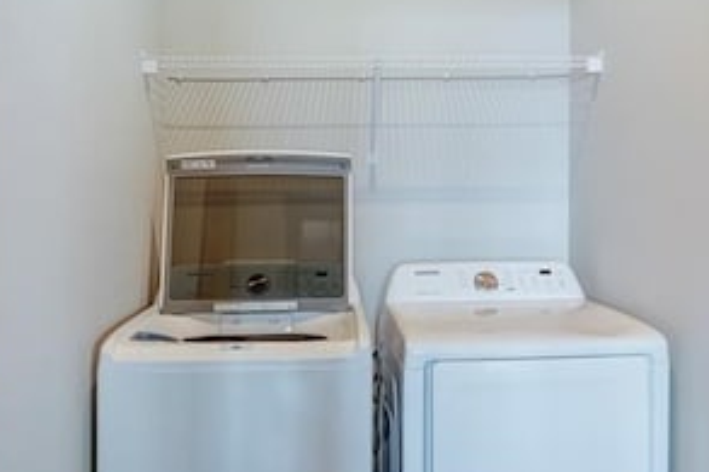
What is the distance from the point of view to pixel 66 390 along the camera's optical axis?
5.23ft

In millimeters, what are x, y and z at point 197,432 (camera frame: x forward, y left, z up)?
(1673, 345, -435)

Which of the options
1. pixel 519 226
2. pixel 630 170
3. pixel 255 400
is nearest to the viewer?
pixel 255 400

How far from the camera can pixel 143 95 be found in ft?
7.41

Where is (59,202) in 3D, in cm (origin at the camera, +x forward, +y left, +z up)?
(154, 60, 7)

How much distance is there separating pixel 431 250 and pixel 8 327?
1484 mm

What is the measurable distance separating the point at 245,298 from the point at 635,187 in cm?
112

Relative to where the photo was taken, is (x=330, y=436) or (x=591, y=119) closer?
(x=330, y=436)

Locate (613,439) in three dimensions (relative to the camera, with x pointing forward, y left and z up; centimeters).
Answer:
(171, -62, -48)

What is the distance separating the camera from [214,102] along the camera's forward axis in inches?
97.3

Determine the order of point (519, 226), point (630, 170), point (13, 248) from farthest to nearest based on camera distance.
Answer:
point (519, 226) → point (630, 170) → point (13, 248)

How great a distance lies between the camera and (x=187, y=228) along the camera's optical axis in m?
2.10

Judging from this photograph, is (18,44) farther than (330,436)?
No

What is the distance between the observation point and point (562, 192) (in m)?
2.50

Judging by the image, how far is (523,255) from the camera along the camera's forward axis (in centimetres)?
251

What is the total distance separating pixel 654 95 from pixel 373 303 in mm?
1158

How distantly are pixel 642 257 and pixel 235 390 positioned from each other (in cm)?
111

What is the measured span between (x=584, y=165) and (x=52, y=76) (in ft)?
5.32

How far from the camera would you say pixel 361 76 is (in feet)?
8.08

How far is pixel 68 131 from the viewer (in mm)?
1594

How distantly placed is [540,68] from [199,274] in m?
1.31

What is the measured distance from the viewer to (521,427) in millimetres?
1698

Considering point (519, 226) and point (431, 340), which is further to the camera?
point (519, 226)
